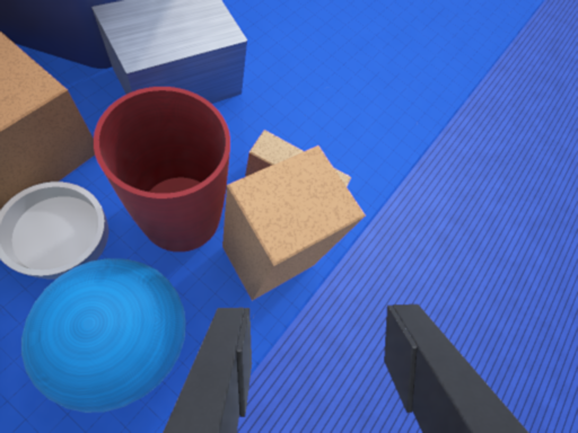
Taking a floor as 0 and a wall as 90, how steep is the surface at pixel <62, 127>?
Approximately 90 deg

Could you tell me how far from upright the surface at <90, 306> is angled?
Approximately 80 deg

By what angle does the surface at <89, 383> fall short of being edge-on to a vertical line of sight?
Approximately 51 deg

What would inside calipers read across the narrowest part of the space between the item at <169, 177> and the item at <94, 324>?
Approximately 16 mm

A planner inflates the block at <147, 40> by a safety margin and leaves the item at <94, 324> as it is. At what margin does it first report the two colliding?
Approximately 103 mm

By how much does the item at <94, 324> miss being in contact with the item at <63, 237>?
Approximately 14 mm

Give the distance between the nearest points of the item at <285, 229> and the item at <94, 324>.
Approximately 35 mm

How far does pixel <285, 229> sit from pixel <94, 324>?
Approximately 81 mm

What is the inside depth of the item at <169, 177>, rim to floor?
Approximately 78 mm

